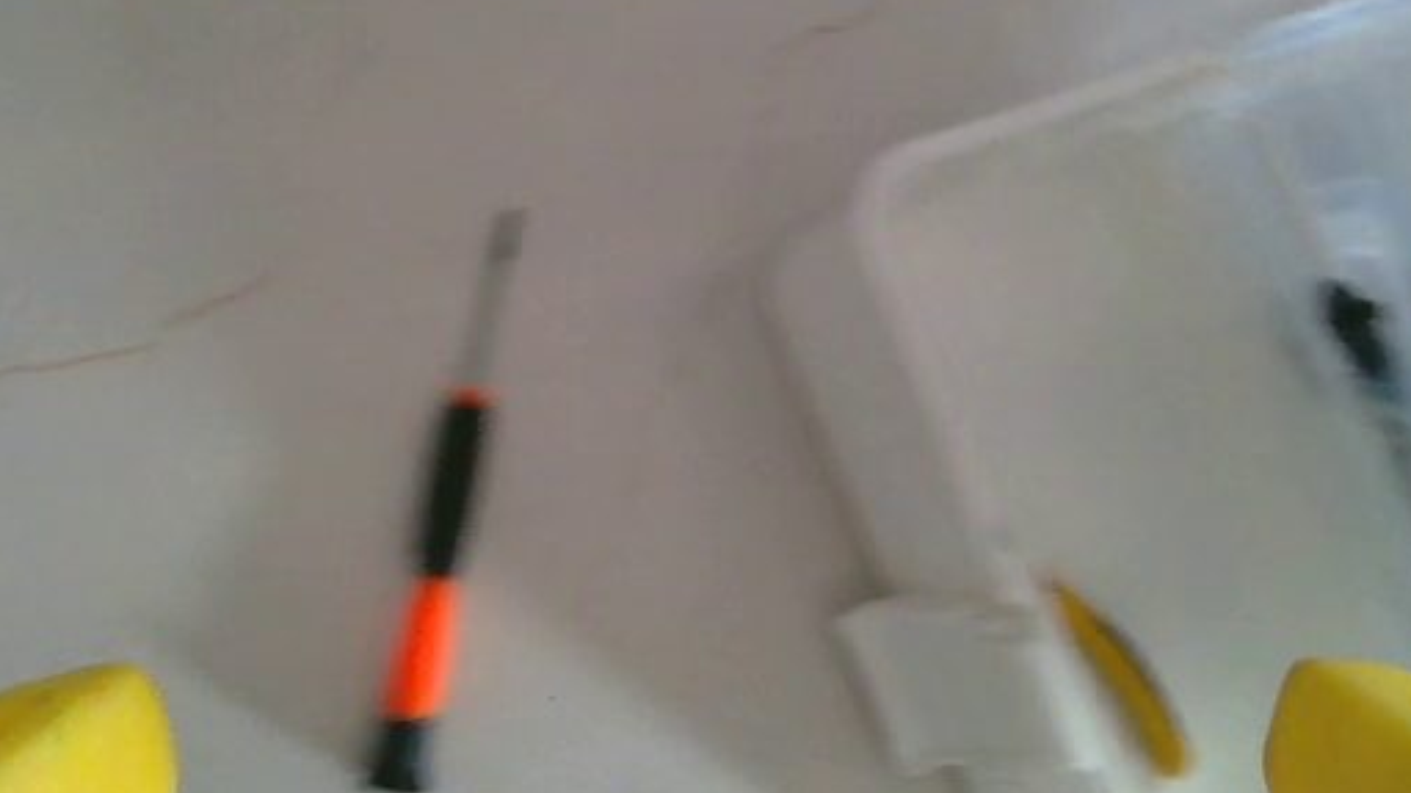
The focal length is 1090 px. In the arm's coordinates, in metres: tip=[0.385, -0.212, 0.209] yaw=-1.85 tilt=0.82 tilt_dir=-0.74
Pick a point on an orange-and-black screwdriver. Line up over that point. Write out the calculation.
Orange-and-black screwdriver: at (418, 681)
Spot straight below the gripper: (379, 657)
Error right in the image ≈ 0.008 m
Error up in the image ≈ -0.005 m
Image right, in the arm's axes = (cos(yaw), sin(yaw)) = (cos(-1.85), sin(-1.85)) = (-0.276, -0.961)
Image up, in the arm's axes = (-sin(yaw), cos(yaw)) = (0.961, -0.276)
Move = error right × image right + error up × image up = 0.008 × (-0.276, -0.961) + (-0.005) × (0.961, -0.276) = (-0.007, -0.006) m
New position = tip + move = (0.385, -0.212) + (-0.007, -0.006) = (0.378, -0.218) m
Length of the move = √((-0.007)² + (-0.006)²) = 0.009 m
Lined up to begin with (within 0.02 m)? 0.009 < 0.02, so yes
